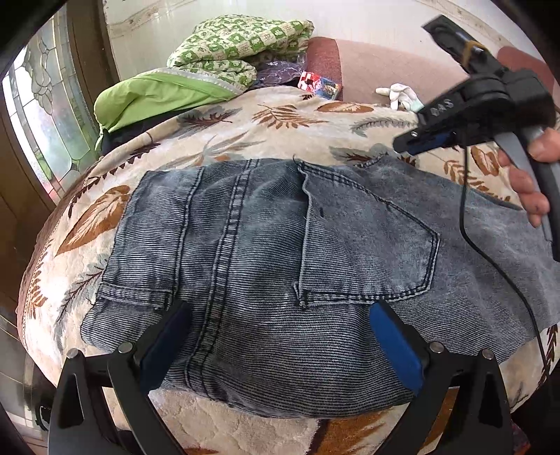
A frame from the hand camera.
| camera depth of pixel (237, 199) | 6 in |
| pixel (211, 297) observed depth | 4 in |
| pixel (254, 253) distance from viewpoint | 5 in |
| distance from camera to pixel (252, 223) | 5 in |
